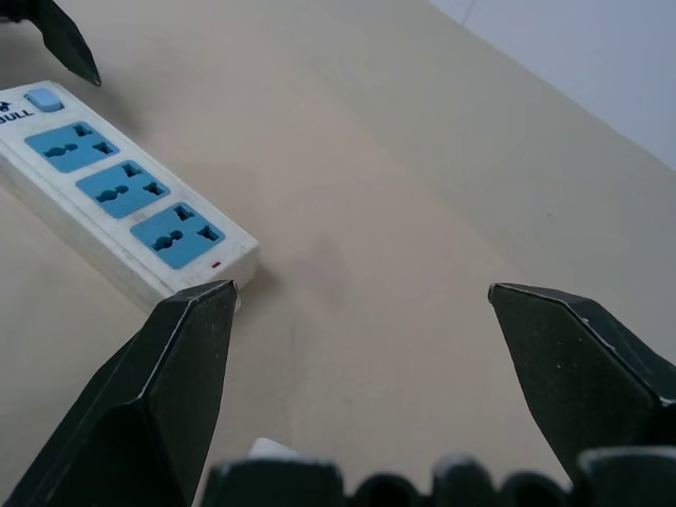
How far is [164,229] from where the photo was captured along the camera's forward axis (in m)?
0.20

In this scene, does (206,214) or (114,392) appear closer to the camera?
(114,392)

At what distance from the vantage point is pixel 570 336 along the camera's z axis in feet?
0.23

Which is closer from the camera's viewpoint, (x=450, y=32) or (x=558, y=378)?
(x=558, y=378)

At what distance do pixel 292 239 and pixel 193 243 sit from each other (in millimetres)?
76

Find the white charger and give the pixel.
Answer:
(273,449)

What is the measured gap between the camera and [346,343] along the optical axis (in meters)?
0.23

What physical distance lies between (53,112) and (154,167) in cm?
7.1

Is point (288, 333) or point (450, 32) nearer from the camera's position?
point (288, 333)

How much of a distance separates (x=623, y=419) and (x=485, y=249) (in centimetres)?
26.3

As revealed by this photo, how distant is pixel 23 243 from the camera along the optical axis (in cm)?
21.7

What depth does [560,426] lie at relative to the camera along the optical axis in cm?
7.5

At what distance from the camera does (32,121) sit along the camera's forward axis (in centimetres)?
22.6

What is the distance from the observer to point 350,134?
355 mm

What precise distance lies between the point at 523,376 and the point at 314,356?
0.481 ft

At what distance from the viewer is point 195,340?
0.244 ft

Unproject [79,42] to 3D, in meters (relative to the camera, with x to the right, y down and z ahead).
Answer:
(-0.165, -0.137, 0.268)

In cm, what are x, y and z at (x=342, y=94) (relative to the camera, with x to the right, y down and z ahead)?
(1.0, -15.0, 39.4)
